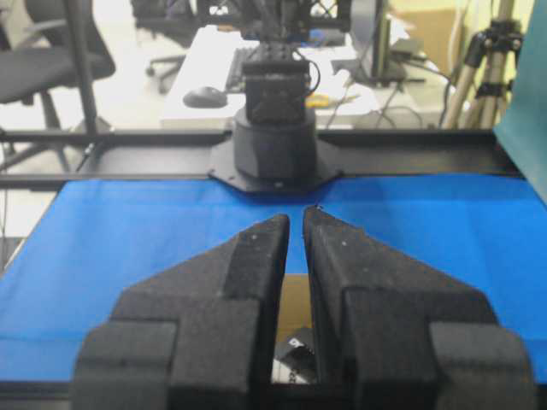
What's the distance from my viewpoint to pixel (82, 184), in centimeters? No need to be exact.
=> Roughly 80 cm.
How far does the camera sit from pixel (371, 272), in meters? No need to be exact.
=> The depth is 0.10 m.
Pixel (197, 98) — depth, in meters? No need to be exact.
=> 1.17 m or so.
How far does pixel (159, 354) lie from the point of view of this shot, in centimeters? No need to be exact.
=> Maybe 8 cm.
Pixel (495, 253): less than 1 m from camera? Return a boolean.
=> true
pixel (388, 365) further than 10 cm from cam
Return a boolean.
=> false
